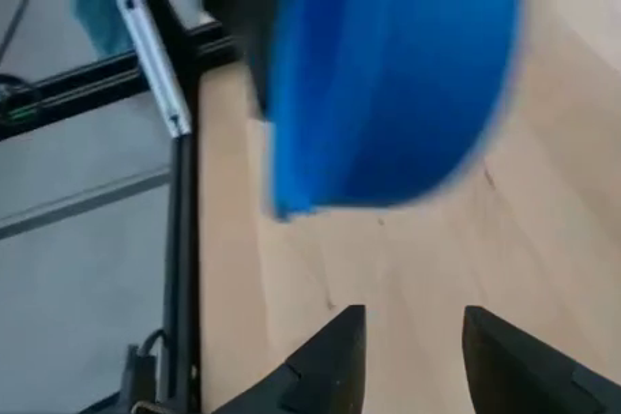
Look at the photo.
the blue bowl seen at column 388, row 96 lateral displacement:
0.7 cm to the left
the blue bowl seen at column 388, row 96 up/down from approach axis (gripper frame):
5.2 cm up
